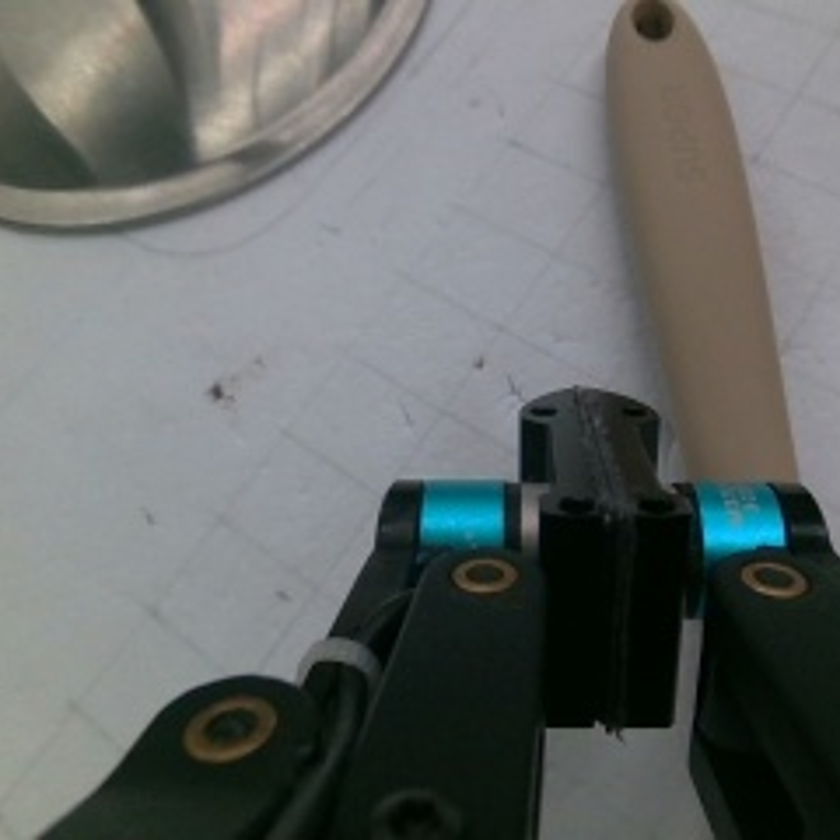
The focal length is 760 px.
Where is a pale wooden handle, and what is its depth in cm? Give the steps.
Location: (680, 166)
Opposite edges: (640, 255), (752, 231)
Apparent span = √((752 - 640)² + (255 - 231)²) = 115 px
Real span ≈ 2.1 cm
Depth = focal length · real span / apparent span = 760 · 2.1 / 115 = 13.9 cm
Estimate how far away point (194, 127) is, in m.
0.175
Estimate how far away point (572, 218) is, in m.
0.157
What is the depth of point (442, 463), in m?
0.140
